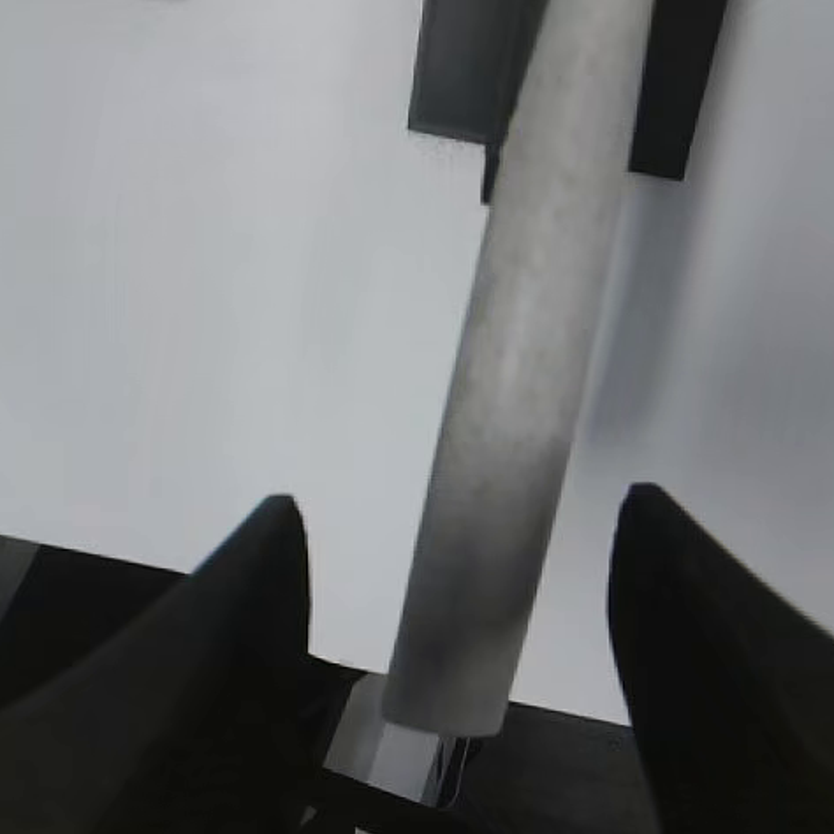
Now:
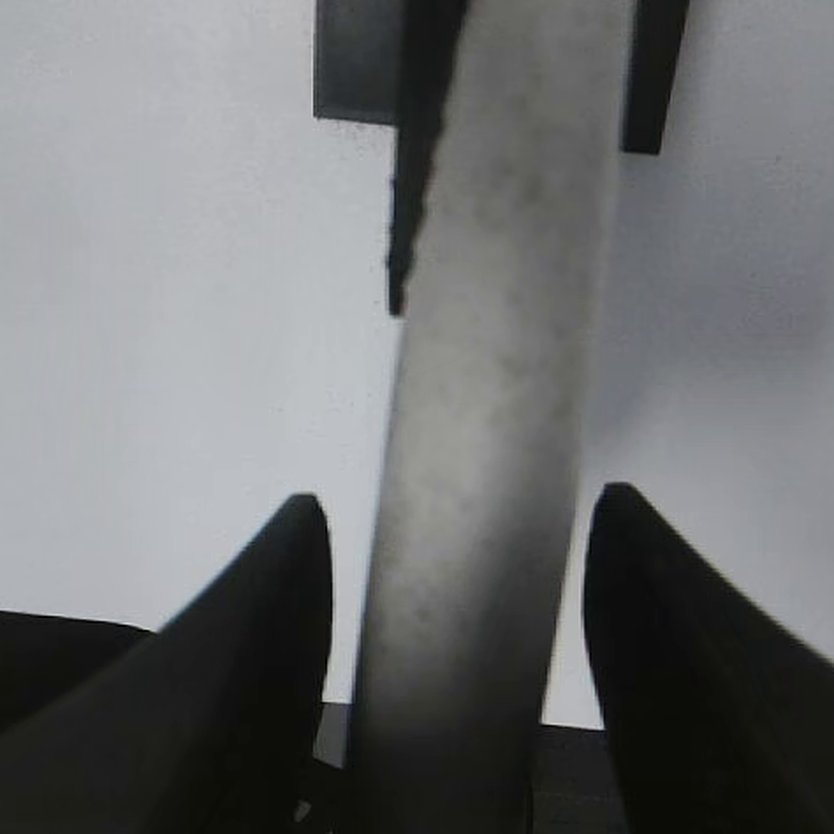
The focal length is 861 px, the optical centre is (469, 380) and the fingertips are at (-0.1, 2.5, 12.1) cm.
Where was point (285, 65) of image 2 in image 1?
[389, 87]
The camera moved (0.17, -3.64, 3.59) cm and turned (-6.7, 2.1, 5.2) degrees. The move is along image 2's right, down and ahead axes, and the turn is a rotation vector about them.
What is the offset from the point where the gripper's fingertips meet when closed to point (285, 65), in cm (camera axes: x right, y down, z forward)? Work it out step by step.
Match in image 1: (389, 87)
Lens distortion: small
Corrected for the turn = (389, 87) rotated by (6.7, -2.1, -5.2) degrees = (320, -22)
Disparity in y = -22 - 65 = -87 px
Pixels from centre = -22 - 380 = -402 px
Depth = (focal length * move down - pixels from centre * move ahead) / disparity = (861 * (-3.64) - (-402) * 3.59) / (-87) = (-3134.04 - (-1443.18)) / (-87) = -1690.86 / (-87) = 19.4 cm
Right of the camera = (x - centre x) * depth / focal length = (285 - 469) * 19.4 / 861 = -4.1 cm
Down from the camera = (y - centre y) * depth / focal length = (65 - 380) * 19.4 / 861 = -7.1 cm
From the fingertips = (right, down, depth) - fingertips = (-4.1, -7.1, 19.4) - (-0.1, 2.5, 12.1) = (-4.0, -9.6, 7.3) cm
Between the fingers? no
